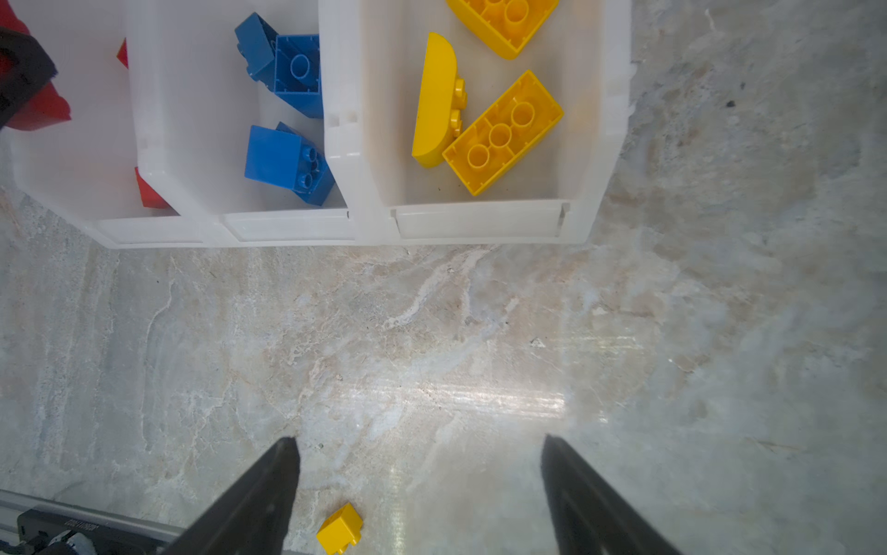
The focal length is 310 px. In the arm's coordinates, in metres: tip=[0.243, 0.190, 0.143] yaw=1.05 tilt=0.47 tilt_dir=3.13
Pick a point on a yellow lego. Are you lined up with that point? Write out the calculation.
Yellow lego: at (441, 93)
Spot straight below the gripper: (474, 343)
Gap right in the picture ~ -0.016 m
Gap up in the picture ~ 0.144 m
Picture right, in the arm's axes = (cos(yaw), sin(yaw)) = (cos(1.05), sin(1.05)) = (0.498, 0.867)
Picture up, in the arm's axes = (-sin(yaw), cos(yaw)) = (-0.867, 0.498)
Move = gap right * picture right + gap up * picture up = -0.016 * (0.498, 0.867) + 0.144 * (-0.867, 0.498) = (-0.133, 0.058) m
New position = tip + move = (0.243, 0.190) + (-0.133, 0.058) = (0.110, 0.248) m
Distance to move = sqrt((-0.133)**2 + 0.058**2) = 0.145 m
Lined up (within 0.02 m)? 0.145 >= 0.02, so no
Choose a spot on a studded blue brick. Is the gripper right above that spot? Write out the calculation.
Studded blue brick: at (284, 163)
Spot straight below the gripper: (474, 343)
Gap right in the picture ~ -0.118 m
Gap up in the picture ~ 0.113 m
Picture right, in the arm's axes = (cos(yaw), sin(yaw)) = (cos(1.05), sin(1.05)) = (0.498, 0.867)
Picture up, in the arm's axes = (-sin(yaw), cos(yaw)) = (-0.867, 0.498)
Move = gap right * picture right + gap up * picture up = -0.118 * (0.498, 0.867) + 0.113 * (-0.867, 0.498) = (-0.157, -0.046) m
New position = tip + move = (0.243, 0.190) + (-0.157, -0.046) = (0.086, 0.144) m
Distance to move = sqrt((-0.157)**2 + (-0.046)**2) = 0.164 m
Lined up (within 0.02 m)? 0.164 >= 0.02, so no
